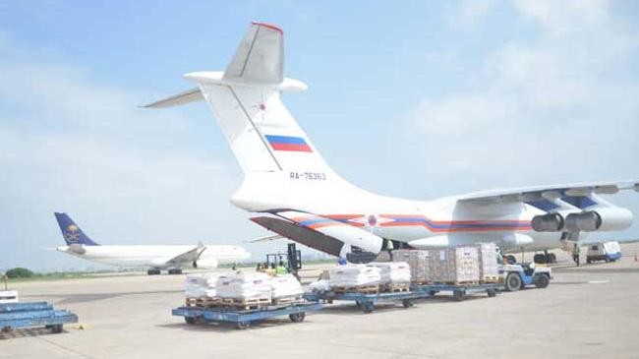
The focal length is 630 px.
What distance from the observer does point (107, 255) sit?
47.1 meters

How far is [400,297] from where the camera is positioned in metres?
13.7

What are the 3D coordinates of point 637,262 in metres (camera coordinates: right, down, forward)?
(16.64, 4.32, 33.16)

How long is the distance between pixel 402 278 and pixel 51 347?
7.35 metres

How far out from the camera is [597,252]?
3362 centimetres

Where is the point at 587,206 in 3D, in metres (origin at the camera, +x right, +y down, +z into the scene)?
(11.82, 1.17, 27.95)

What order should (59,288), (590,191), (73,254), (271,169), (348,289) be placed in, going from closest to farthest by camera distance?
(348,289) < (271,169) < (590,191) < (59,288) < (73,254)

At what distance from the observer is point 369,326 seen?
1088 cm

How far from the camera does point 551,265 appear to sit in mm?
32156

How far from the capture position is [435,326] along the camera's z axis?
1048cm

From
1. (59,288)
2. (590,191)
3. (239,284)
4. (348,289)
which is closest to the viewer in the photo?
(239,284)

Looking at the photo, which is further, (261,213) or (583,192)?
(583,192)

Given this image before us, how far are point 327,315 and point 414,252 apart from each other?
455cm

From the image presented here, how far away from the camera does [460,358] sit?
292 inches

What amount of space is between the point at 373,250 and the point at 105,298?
8.90 metres

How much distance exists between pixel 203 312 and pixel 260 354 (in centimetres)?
375

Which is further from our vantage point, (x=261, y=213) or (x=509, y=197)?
(x=509, y=197)

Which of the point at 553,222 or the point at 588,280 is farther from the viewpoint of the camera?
the point at 553,222

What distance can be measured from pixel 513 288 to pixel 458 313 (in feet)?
17.6

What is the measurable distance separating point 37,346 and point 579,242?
2637 centimetres

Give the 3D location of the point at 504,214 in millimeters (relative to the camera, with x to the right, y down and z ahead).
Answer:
(7678, 1466, 26250)

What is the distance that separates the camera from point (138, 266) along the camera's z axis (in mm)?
49812

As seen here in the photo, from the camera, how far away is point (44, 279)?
5078cm
